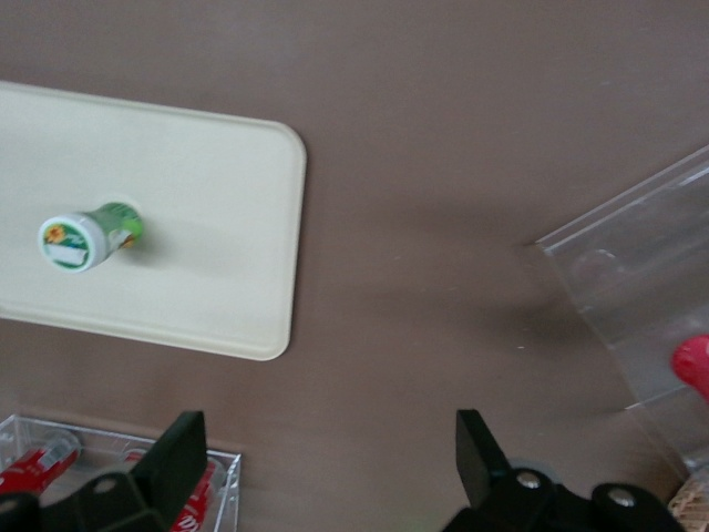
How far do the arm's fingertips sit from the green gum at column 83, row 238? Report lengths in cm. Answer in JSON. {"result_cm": 34.1}
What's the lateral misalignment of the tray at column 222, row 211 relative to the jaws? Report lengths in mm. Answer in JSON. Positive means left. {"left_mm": 138}
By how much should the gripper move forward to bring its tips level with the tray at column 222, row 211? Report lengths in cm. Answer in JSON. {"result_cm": 30.9}
